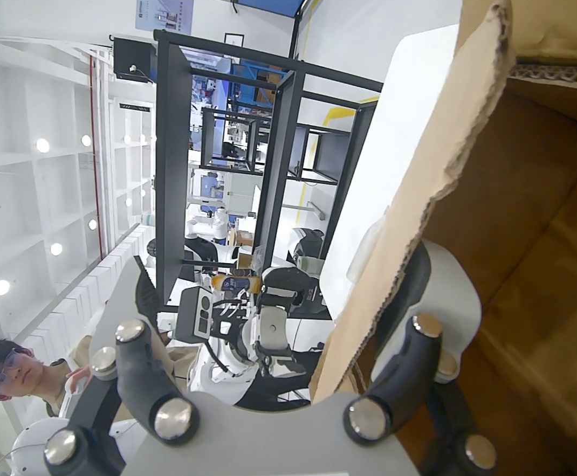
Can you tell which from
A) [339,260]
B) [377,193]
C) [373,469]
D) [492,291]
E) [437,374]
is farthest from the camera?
[339,260]

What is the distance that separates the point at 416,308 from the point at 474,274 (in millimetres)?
198

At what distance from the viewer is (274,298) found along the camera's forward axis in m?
0.34

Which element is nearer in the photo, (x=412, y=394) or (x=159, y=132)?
(x=412, y=394)

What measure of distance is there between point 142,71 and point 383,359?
155.21 inches

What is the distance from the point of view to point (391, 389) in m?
0.06

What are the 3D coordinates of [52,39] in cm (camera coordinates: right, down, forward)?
(-260.8, -218.6, 249.3)

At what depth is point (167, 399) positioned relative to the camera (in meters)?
0.06

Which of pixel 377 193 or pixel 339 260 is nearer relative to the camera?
pixel 377 193

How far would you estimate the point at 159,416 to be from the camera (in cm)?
5.7

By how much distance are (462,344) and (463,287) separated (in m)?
0.02

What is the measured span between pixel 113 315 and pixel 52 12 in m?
4.17

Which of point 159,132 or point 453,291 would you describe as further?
point 159,132

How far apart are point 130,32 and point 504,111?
3.86 m

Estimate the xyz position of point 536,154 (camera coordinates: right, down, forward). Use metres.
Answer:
(0.172, -0.057, 0.174)

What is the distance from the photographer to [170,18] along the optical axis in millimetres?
2689

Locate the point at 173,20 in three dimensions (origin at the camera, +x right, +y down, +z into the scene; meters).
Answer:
(-1.317, -2.450, 2.704)

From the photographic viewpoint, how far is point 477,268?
0.23 meters

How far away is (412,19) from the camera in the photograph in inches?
52.84

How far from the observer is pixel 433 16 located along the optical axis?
3.892ft

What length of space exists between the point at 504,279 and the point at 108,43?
397.3 centimetres

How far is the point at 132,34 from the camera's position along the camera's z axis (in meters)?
2.68

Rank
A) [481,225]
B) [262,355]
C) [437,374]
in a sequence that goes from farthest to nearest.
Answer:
[262,355] > [481,225] > [437,374]
